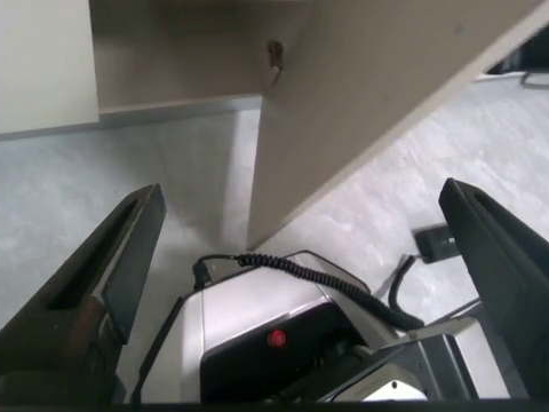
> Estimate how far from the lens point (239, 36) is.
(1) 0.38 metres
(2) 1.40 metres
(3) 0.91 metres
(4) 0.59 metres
(3) 0.91 metres
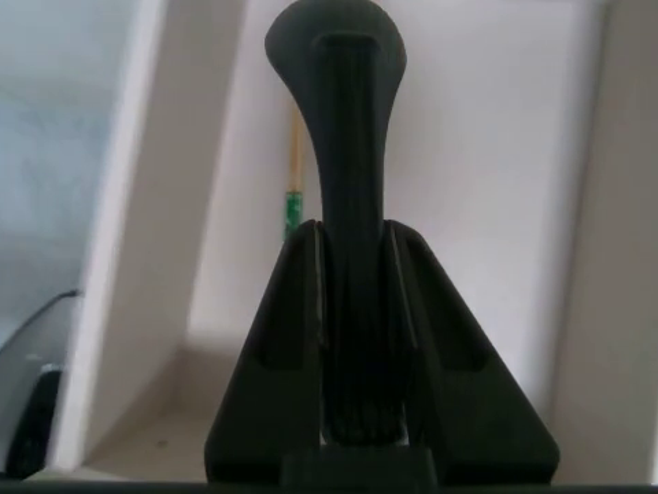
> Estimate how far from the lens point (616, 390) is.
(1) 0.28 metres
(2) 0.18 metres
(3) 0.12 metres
(1) 0.28 metres
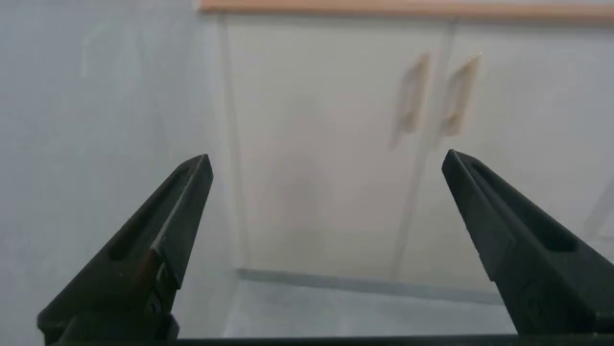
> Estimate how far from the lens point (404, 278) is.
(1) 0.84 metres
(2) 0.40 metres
(1) 0.84 metres
